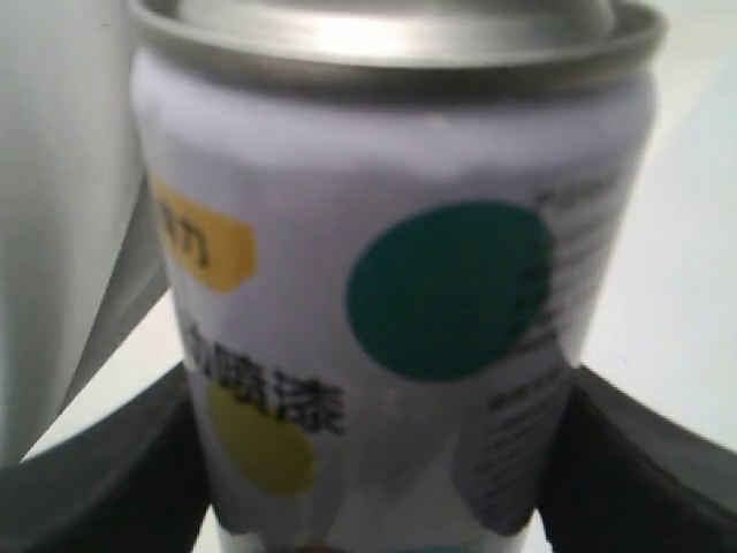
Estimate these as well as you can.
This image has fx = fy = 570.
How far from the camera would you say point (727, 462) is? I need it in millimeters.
74 millimeters
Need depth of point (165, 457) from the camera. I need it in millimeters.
85 millimeters
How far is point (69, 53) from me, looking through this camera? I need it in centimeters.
60.2 centimeters
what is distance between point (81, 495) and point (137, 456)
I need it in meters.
0.010 meters
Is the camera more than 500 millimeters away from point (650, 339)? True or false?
False
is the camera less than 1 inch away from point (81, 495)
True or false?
False
